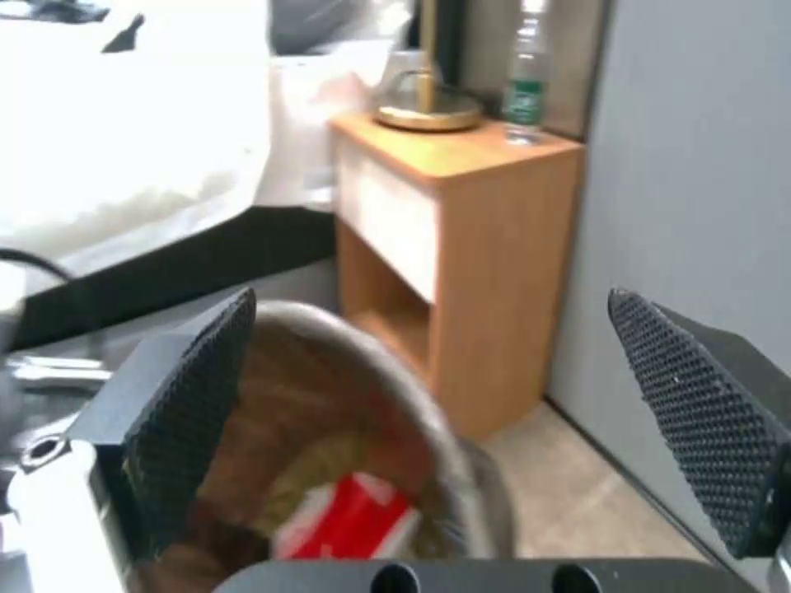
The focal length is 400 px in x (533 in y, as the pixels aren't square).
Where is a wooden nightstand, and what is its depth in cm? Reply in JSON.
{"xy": [457, 221], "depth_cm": 58.3}
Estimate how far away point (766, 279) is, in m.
0.496
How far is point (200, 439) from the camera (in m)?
0.092
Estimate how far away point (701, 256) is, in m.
0.562
